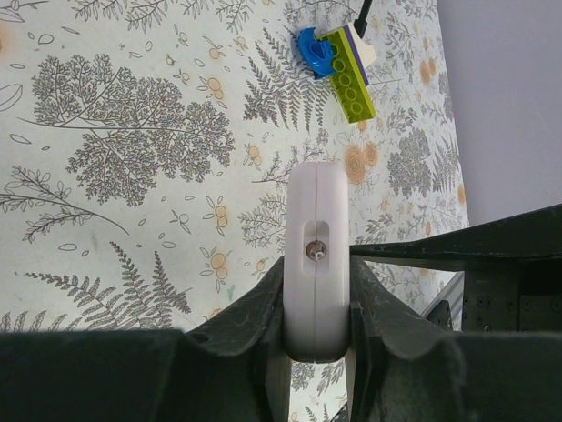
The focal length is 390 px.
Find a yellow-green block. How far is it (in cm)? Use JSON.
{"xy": [353, 97], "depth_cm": 41.8}
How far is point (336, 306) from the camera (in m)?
0.10
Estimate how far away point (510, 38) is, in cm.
66.8
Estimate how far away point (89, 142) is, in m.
0.22
